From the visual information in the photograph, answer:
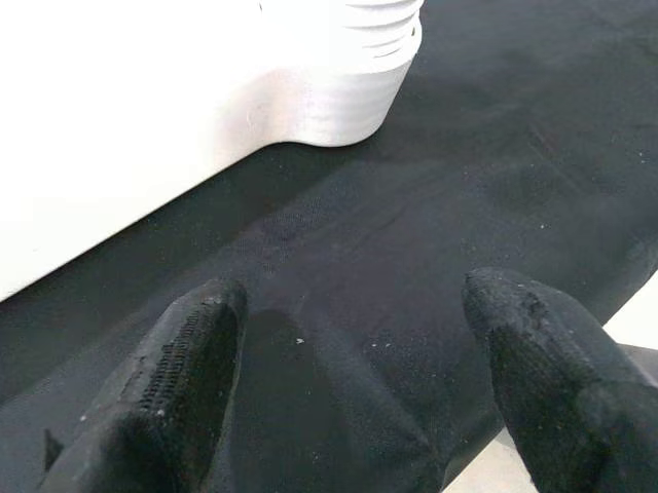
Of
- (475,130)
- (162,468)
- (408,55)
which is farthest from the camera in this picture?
(475,130)

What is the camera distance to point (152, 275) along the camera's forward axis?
0.440 feet

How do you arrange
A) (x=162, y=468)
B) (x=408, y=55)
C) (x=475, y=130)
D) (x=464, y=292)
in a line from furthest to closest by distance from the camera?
(x=475, y=130)
(x=408, y=55)
(x=464, y=292)
(x=162, y=468)

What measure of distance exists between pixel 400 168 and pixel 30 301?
5.24 inches

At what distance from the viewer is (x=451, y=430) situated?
0.12 metres

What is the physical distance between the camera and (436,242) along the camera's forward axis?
0.498 ft

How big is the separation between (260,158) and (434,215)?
0.228 ft

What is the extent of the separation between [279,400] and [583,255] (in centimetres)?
12.2

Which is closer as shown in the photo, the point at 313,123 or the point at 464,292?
the point at 464,292

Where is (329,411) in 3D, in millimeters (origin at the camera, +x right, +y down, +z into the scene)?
(-1, 47, 120)

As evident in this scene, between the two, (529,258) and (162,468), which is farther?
(529,258)

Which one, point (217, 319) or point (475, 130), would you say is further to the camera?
point (475, 130)

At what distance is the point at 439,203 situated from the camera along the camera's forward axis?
0.526ft

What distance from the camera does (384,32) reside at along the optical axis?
12.2 cm

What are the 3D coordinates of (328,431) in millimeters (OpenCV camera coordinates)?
(-1, 52, 117)

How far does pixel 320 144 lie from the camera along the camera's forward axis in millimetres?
164

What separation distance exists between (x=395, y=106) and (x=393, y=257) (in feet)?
0.24

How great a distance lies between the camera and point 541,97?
7.79 inches

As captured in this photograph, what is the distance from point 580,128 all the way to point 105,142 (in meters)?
0.20

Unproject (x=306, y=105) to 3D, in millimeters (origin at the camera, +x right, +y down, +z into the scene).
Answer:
(-9, -50, 148)

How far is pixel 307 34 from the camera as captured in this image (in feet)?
0.41

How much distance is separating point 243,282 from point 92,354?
4.8cm

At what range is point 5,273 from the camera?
116 mm
